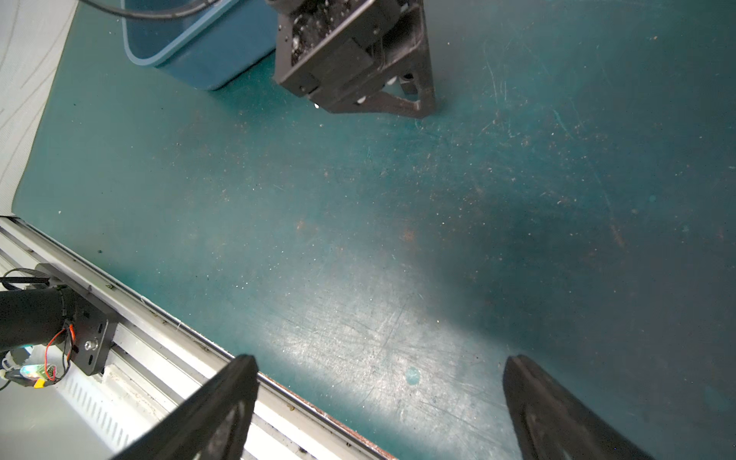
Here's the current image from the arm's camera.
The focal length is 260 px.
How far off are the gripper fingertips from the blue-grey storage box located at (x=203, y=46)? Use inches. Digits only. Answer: 12.1
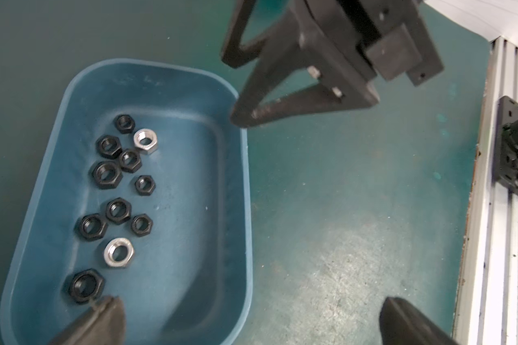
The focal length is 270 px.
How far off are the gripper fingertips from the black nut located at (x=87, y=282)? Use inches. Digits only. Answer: 8.0
